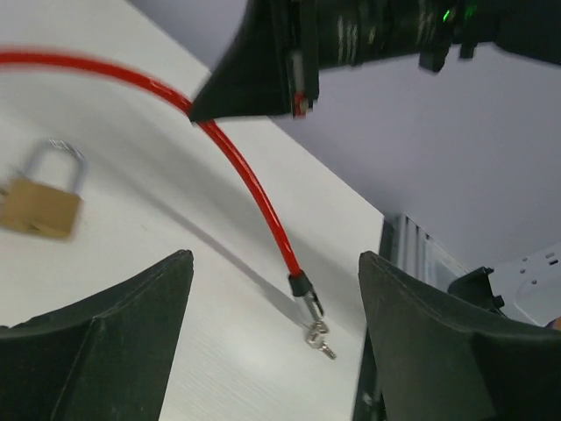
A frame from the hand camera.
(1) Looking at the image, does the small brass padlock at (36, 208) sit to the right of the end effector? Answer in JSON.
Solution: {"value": false}
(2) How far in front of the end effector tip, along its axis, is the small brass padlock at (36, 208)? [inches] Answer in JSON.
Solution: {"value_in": 4.1}
